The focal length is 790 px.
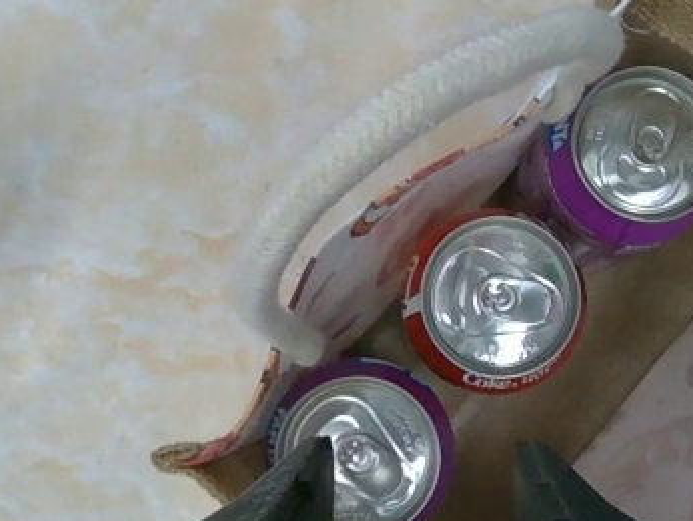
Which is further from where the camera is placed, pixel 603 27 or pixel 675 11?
pixel 675 11

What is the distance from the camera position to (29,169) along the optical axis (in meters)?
0.39

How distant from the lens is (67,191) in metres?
0.39

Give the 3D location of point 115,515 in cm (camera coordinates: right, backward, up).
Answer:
(-10.7, -36.8, -11.9)

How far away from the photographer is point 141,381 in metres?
0.38

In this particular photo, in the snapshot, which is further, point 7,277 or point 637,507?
point 7,277

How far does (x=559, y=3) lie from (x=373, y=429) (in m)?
0.24

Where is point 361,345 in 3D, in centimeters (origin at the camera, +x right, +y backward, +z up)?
(0.7, -35.6, -3.9)

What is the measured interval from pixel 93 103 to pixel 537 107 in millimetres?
240

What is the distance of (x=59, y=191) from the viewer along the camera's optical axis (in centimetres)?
39.0

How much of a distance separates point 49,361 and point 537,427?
0.23 meters

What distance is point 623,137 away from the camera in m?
0.26

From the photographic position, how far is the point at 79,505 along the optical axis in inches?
14.55

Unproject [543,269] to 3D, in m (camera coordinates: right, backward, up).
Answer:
(0.065, -0.255, -0.003)

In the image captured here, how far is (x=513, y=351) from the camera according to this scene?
255 millimetres

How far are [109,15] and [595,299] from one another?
0.878 feet

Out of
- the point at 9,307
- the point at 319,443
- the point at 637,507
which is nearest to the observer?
the point at 319,443

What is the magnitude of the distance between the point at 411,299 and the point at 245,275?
11.7 centimetres

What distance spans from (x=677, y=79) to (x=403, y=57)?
0.516 ft

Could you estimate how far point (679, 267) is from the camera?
14.26 inches

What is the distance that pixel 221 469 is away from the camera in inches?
8.86

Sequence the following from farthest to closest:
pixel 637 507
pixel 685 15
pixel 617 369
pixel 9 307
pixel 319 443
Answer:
pixel 9 307, pixel 617 369, pixel 637 507, pixel 685 15, pixel 319 443

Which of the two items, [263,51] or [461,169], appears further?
[263,51]
